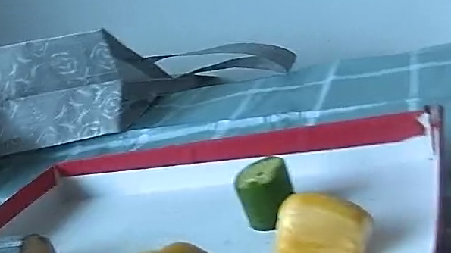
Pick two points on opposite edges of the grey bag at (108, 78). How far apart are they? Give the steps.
Physical span ≈ 11.0 cm
Opposite edges: (100, 30), (118, 131)
Span in pixels = √((118 − 100)² + (131 − 30)²) = 103 px
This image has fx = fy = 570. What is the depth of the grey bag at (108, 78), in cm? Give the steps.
Distance from the camera = focal length × physical span ÷ span in pixels = 570 × 11.0 ÷ 103 = 60.9 cm
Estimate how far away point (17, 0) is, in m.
0.951
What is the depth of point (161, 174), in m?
0.438
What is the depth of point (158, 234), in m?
0.371
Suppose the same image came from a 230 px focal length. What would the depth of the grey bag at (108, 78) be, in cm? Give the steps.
Distance from the camera = focal length × physical span ÷ span in pixels = 230 × 11.0 ÷ 103 = 24.6 cm
